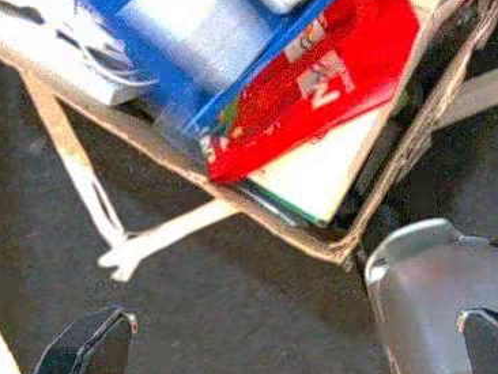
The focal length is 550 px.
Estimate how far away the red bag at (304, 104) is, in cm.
41.9
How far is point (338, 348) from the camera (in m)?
0.629
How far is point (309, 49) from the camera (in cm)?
43.1
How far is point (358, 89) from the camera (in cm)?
42.0
